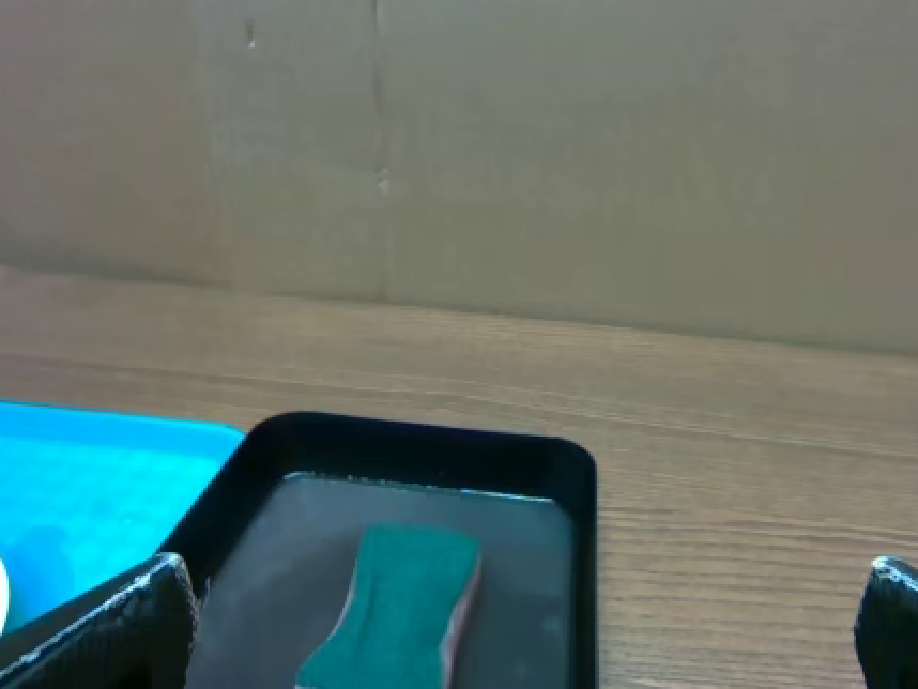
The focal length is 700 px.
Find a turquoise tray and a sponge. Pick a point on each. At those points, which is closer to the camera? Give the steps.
Turquoise tray: at (69, 482), depth ≈ 38.1 cm
Sponge: at (373, 681), depth ≈ 25.1 cm
Comparison: 25.1 < 38.1
Closer to the camera: sponge
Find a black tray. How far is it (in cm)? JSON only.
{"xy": [307, 448], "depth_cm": 39.2}
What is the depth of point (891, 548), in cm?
38.1
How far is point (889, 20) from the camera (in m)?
0.491
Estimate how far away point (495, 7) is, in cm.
51.6
